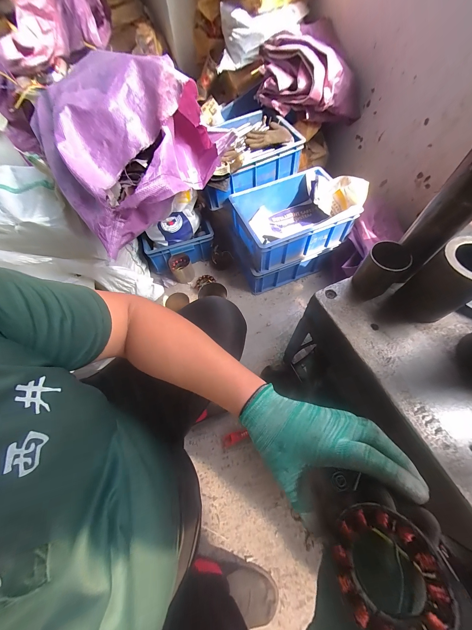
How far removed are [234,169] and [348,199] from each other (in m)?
0.410

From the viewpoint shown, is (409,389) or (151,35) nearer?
(409,389)

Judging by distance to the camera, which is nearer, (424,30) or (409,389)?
(409,389)

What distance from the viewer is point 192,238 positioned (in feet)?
3.201

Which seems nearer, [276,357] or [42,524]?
[42,524]

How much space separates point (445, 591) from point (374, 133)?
133.8cm

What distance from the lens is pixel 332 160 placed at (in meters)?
1.192

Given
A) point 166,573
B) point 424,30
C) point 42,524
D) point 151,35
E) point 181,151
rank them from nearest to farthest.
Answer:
point 42,524 < point 166,573 < point 181,151 < point 424,30 < point 151,35

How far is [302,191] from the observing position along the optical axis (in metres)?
0.964

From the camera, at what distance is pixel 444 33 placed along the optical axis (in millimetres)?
701

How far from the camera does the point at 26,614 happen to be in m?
0.162

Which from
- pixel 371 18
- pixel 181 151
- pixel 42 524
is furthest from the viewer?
pixel 371 18

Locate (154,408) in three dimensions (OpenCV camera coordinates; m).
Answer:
(-0.152, 0.174, 0.435)

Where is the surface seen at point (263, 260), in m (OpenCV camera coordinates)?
(0.096, -0.192, 0.819)

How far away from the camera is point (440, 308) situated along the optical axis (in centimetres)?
40.4

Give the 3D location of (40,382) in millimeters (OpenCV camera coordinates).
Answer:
(-176, 61, 209)

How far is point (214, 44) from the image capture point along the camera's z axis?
115.0cm

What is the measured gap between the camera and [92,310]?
28.8 centimetres

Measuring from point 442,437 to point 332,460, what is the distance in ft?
0.867

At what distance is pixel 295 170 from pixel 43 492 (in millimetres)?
1086

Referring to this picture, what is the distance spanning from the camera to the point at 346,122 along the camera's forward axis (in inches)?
40.62

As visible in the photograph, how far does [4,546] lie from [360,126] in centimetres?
148.0

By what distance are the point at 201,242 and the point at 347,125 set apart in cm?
84.3
